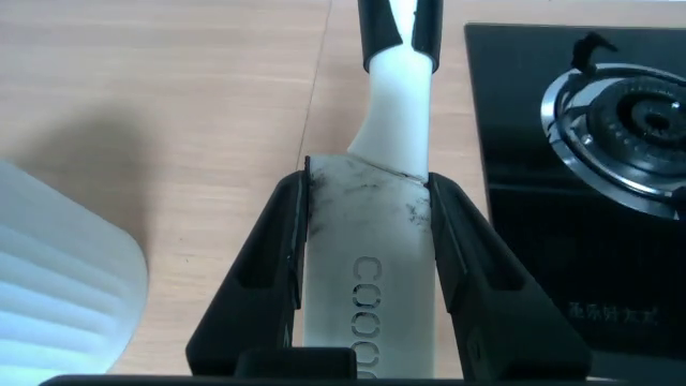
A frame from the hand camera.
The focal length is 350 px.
Looking at this photo, what's the depth of the spot at pixel 131,143? Answer: 436 millimeters
Which object, the spot at pixel 640,288 or the spot at pixel 339,74, has more distance to the camera? Answer: The spot at pixel 339,74
Given 460 millimeters, is the spot at pixel 530,235 nearer the camera than that? (yes/no) Answer: Yes
What distance is there between the spot at pixel 339,74 and the spot at pixel 530,235? Answer: 309 millimeters
Depth to the spot at pixel 137,227, please. Answer: 380 millimeters
Work out how far the spot at pixel 640,288 is from the spot at pixel 137,227. Answer: 500 millimeters
Looking at this photo, what's the depth of the spot at pixel 40,299? Answer: 204 millimeters
If I'm looking through this camera, how far away is the spot at pixel 47,316? Answer: 210 millimeters
